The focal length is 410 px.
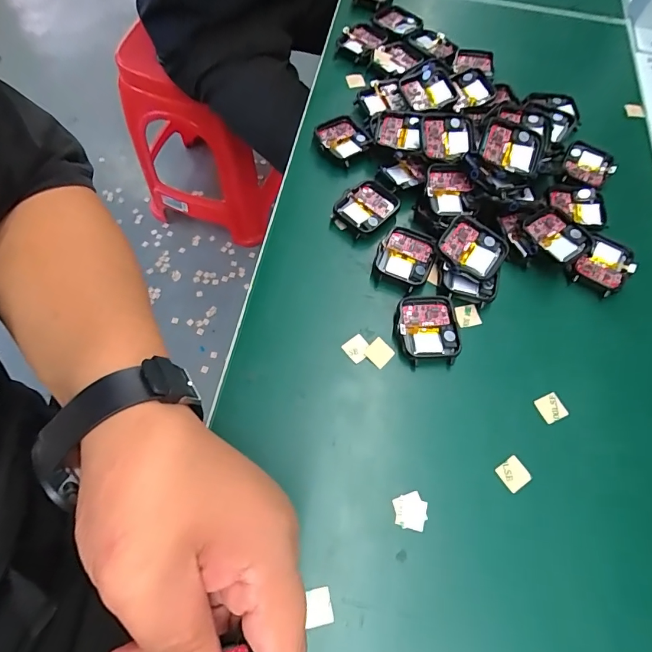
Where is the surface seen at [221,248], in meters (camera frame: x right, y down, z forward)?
(-0.288, -0.212, 1.132)

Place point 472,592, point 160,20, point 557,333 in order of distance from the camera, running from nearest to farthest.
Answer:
1. point 472,592
2. point 557,333
3. point 160,20

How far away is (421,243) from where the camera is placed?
0.953ft

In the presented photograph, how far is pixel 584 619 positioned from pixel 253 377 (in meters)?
0.216

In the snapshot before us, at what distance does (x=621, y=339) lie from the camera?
27.0cm

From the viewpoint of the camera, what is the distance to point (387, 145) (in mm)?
320

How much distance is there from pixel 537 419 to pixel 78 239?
0.997 ft

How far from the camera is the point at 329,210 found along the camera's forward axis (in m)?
0.308

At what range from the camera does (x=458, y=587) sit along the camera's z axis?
0.211 metres

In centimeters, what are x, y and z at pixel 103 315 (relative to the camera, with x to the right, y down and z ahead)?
(-13.5, -0.6, 25.1)

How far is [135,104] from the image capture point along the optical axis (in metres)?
0.879

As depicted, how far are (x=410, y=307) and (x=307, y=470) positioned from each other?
0.120 meters

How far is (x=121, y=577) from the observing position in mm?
140

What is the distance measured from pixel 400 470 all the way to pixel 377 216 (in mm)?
176

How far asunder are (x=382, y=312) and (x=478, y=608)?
171 mm

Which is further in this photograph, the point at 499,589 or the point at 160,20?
the point at 160,20

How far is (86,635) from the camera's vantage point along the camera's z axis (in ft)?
1.144

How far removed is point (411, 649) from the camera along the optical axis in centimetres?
20.0

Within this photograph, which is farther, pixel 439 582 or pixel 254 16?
pixel 254 16

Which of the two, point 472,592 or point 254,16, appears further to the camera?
point 254,16

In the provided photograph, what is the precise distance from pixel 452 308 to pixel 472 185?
0.315 feet

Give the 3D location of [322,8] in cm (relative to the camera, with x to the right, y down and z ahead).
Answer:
(-0.7, -54.9, 71.2)

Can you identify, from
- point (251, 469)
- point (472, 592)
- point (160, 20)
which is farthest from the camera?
point (160, 20)
